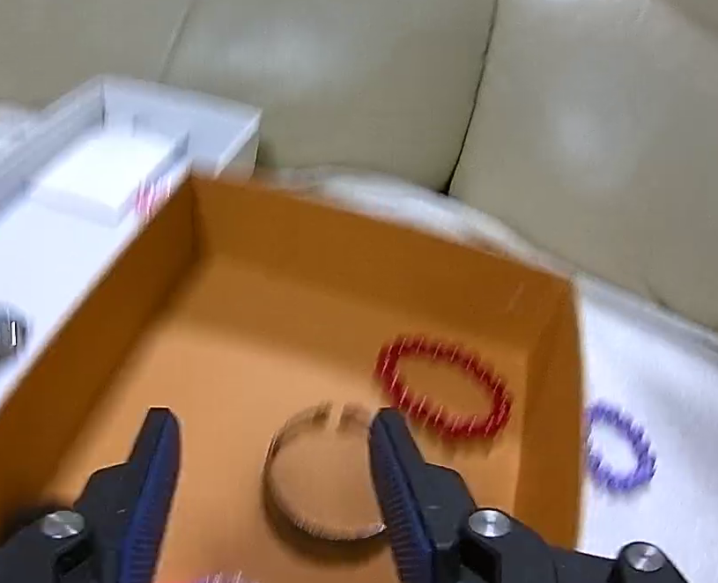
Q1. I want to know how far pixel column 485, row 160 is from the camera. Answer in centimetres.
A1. 41.3

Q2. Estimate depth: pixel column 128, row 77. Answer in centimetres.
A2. 38.2

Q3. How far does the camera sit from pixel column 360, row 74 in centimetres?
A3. 39.3

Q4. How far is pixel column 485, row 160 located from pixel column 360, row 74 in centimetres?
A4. 11.8

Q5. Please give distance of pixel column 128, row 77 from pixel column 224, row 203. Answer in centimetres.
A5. 20.3

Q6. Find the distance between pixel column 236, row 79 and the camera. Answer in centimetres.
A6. 38.4

